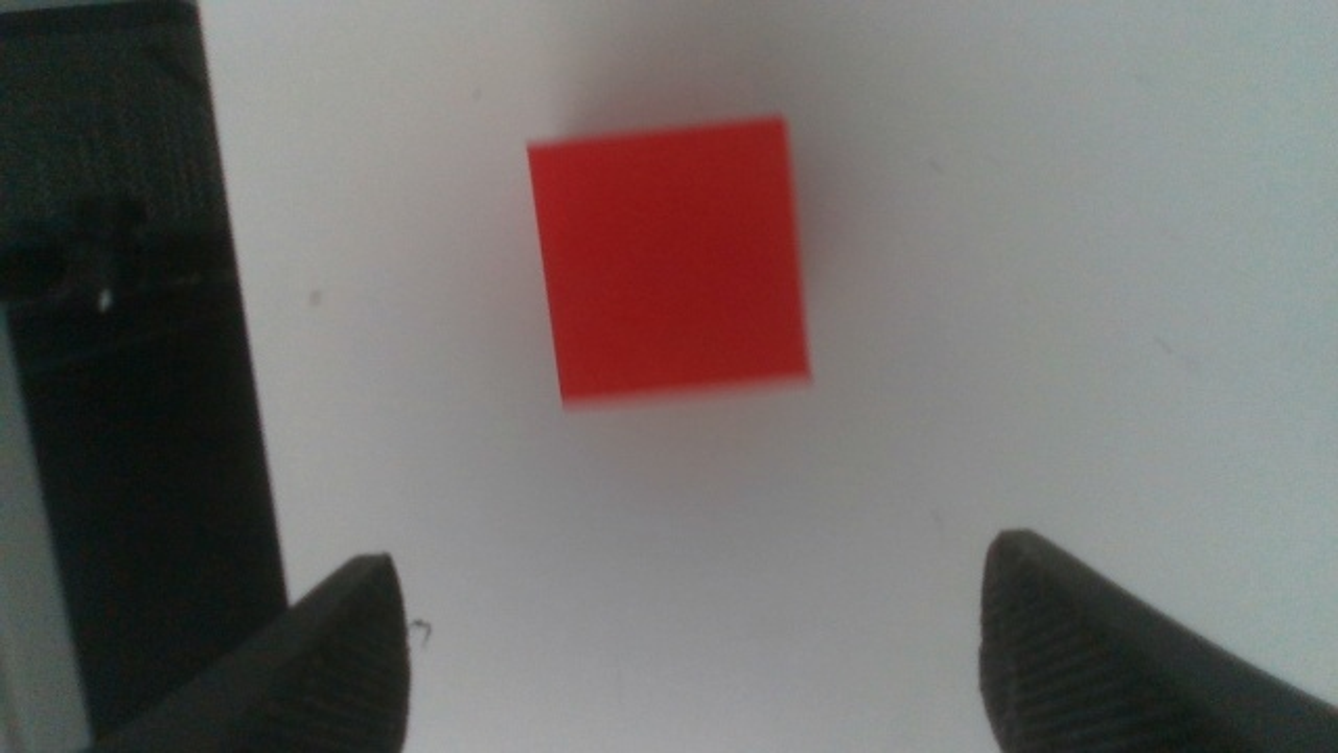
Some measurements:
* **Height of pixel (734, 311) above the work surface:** 5.2 cm.
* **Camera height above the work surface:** 22.6 cm.
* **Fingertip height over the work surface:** 11.3 cm.
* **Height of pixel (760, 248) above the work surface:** 5.2 cm.
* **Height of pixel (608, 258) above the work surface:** 5.2 cm.
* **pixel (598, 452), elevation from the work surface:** 0.0 cm.
